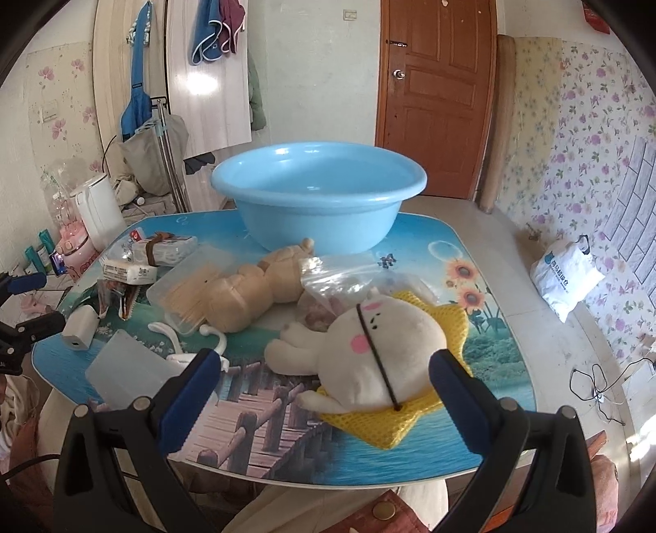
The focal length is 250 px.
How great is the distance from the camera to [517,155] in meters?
1.212

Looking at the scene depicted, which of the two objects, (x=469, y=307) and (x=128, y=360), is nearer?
(x=128, y=360)

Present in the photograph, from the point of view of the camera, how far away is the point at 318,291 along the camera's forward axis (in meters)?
0.167

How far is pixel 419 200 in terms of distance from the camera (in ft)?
5.534

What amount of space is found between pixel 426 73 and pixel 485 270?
4.220 ft

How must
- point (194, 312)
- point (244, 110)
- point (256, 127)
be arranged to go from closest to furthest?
point (194, 312) → point (244, 110) → point (256, 127)

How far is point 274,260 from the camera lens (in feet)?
0.669

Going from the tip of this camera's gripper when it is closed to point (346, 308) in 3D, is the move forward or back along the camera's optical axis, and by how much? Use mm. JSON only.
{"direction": "forward", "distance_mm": 49}

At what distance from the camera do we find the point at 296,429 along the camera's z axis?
0.143 meters

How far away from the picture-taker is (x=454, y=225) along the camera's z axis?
1.438 metres

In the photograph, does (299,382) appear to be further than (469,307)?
No

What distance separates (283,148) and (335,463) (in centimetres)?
39.6

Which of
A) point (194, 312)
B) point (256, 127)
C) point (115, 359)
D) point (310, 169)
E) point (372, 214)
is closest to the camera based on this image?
point (115, 359)

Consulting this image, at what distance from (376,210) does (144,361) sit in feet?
0.753

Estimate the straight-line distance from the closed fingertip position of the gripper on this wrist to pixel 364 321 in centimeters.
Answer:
2.7

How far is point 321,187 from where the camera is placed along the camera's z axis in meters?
0.375

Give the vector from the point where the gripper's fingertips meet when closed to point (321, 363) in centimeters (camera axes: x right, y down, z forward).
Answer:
(-0.3, 1.6, 1.7)

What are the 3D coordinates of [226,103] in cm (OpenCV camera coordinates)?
(-40.4, -71.8, 80.0)

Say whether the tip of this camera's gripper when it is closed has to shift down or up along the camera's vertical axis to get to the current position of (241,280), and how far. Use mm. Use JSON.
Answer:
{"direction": "up", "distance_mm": 34}

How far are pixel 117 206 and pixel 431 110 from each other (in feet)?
5.801

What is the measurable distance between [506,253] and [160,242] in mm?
1618

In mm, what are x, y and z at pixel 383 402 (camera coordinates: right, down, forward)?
(30, 65, 118)

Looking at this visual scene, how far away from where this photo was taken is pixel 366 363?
0.125 m

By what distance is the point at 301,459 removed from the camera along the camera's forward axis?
0.127m

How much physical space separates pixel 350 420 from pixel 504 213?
1.966 metres

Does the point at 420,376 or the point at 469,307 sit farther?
the point at 469,307

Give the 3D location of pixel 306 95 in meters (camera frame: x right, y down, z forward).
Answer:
(-0.112, -1.108, 1.248)
